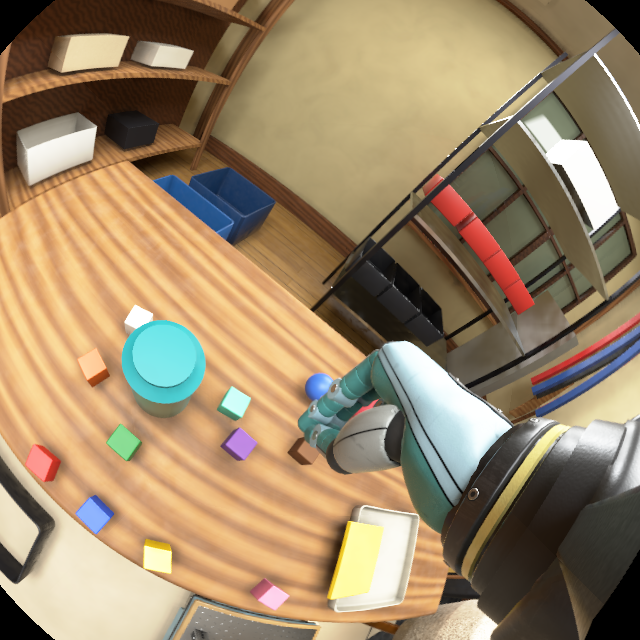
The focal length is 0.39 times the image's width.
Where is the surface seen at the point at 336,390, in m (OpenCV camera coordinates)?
(0.011, 0.046, 0.159)

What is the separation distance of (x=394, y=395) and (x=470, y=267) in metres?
1.22

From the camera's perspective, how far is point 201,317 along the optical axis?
0.44 m

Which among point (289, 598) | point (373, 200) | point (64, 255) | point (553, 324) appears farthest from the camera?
point (373, 200)

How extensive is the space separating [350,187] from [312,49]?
1369mm

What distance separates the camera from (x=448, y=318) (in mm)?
2384

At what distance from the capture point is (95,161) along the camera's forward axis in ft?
2.78

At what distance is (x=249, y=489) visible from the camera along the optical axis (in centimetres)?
32.7

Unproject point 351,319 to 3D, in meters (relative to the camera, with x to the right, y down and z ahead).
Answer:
(0.238, -0.004, 1.886)

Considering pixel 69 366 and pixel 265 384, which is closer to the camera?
pixel 69 366

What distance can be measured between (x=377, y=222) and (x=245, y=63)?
1753 millimetres

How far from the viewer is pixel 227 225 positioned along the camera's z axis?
3.845 ft

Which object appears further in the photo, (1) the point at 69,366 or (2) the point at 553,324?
(2) the point at 553,324

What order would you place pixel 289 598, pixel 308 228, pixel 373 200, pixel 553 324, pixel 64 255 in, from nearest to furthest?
pixel 289 598 < pixel 64 255 < pixel 553 324 < pixel 373 200 < pixel 308 228

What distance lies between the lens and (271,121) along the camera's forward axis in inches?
68.45

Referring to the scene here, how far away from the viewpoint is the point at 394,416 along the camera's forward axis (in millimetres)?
93

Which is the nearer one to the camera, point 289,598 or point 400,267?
point 289,598

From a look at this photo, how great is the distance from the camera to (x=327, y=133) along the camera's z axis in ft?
5.57

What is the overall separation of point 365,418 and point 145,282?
480 mm

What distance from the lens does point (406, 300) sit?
1.27 meters

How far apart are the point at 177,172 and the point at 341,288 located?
67.67 inches

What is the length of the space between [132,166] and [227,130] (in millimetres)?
2018

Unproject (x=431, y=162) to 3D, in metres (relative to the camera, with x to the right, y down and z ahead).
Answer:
(0.886, -1.251, 1.580)
